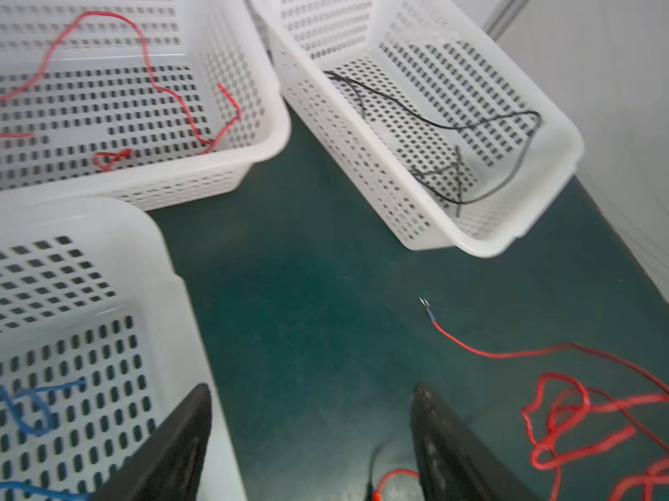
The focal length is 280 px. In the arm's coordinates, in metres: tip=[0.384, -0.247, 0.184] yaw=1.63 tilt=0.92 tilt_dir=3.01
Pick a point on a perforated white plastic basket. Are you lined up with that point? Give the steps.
Perforated white plastic basket: at (93, 108)
Spot straight below the gripper: (258, 389)
Error right in the picture ≈ -0.195 m
Error up in the picture ≈ 0.257 m
Picture right, in the arm's axes = (cos(yaw), sin(yaw)) = (cos(1.63), sin(1.63)) = (-0.059, 0.998)
Picture up, in the arm's axes = (-sin(yaw), cos(yaw)) = (-0.998, -0.059)
Move = error right · picture right + error up · picture up = -0.195 · (-0.059, 0.998) + 0.257 · (-0.998, -0.059) = (-0.245, -0.210) m
Target = tip + move = (0.384, -0.247) + (-0.245, -0.210) = (0.139, -0.457) m
Distance to move = √((-0.245)² + (-0.210)²) = 0.323 m
Lined up (within 0.02 m)? 0.323 ≥ 0.02, so no
